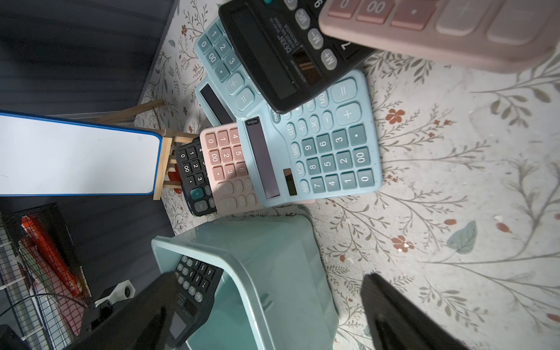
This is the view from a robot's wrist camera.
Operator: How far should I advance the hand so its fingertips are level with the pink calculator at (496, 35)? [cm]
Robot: approximately 4.8 cm
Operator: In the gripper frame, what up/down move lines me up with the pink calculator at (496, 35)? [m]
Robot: 0.100 m up
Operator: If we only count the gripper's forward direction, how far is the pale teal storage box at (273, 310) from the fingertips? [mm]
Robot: approximately 48 mm
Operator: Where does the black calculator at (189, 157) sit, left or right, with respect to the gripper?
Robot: left
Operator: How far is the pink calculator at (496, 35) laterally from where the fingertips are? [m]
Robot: 0.106 m right
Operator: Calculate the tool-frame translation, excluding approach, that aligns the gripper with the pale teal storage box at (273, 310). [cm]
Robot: 0.1 cm right and 10.3 cm down
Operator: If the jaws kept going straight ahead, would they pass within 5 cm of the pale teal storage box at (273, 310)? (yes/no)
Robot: no
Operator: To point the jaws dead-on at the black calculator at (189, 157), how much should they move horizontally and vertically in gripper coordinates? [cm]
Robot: 14.2 cm left and 4.1 cm down
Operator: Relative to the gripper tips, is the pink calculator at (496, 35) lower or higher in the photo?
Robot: higher
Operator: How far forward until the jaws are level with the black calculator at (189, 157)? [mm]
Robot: approximately 245 mm
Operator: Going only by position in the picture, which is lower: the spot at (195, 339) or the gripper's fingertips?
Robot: the spot at (195, 339)
